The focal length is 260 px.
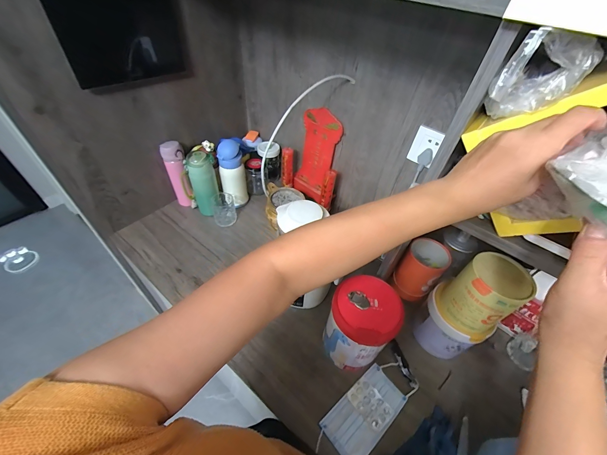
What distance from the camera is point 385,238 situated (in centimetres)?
28.0

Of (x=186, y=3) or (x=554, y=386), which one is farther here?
(x=186, y=3)

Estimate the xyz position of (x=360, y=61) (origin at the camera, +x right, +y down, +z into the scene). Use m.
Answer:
(0.132, -0.384, 0.609)

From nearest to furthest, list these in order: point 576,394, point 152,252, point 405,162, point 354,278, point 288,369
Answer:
point 576,394, point 354,278, point 288,369, point 405,162, point 152,252

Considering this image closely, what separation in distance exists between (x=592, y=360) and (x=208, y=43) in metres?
0.928

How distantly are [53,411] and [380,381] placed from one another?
56.7 cm

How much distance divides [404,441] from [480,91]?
59.9 centimetres

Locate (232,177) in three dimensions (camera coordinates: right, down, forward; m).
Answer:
(-0.222, -0.157, 0.827)

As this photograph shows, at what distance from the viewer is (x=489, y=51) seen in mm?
261

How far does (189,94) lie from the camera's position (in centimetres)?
76.2

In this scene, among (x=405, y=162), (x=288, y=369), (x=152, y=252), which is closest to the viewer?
(x=288, y=369)

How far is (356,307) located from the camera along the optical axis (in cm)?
48.1

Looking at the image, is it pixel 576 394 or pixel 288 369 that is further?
pixel 288 369

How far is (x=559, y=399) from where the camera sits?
22.0cm

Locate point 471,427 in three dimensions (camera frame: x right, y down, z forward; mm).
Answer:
(322, 382, 505)

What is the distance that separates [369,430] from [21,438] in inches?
21.25

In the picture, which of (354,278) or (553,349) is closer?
(553,349)

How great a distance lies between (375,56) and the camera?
57.8 cm

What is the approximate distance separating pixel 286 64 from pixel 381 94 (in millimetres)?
306

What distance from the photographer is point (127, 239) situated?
0.796 metres

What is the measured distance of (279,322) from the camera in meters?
0.637

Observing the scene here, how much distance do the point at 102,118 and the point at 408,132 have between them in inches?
28.62

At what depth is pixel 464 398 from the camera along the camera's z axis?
545 millimetres
